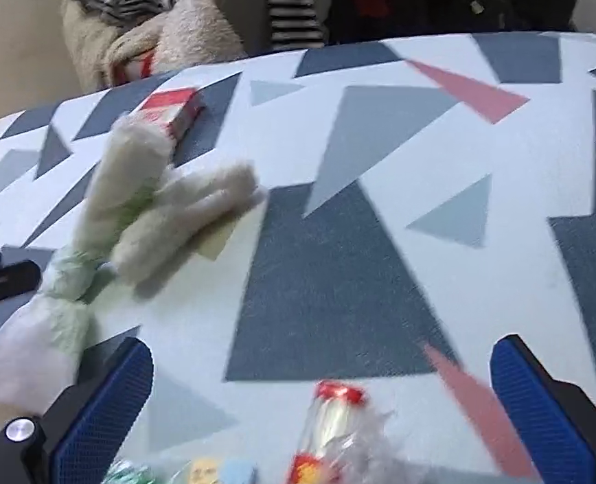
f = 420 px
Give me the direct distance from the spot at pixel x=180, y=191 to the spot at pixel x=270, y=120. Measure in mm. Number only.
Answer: 128
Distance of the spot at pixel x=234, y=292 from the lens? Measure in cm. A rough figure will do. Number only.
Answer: 25
